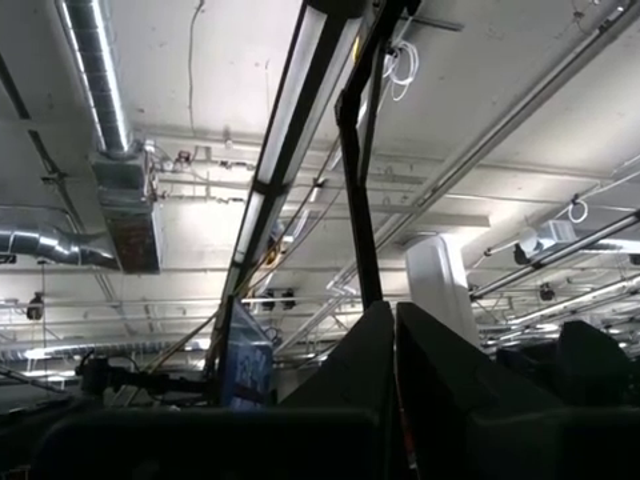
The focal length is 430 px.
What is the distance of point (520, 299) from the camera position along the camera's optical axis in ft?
16.18

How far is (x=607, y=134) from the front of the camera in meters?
2.66

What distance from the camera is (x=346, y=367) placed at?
0.230ft

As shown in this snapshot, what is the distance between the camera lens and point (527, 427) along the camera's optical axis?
1.59 inches

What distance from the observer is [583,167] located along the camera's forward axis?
3002mm

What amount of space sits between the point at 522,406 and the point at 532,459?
1.7 centimetres

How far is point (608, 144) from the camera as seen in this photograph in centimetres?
276.0

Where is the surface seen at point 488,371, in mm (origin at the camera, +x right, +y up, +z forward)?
(27, -21, 66)

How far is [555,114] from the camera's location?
2.50 metres

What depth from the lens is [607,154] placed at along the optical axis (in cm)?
285.2

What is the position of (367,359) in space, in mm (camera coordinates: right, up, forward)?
(8, -20, 72)

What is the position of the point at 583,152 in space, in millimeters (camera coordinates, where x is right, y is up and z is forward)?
(1820, 605, 2839)

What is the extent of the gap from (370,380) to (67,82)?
2480 mm

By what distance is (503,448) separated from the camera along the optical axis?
1.79 inches
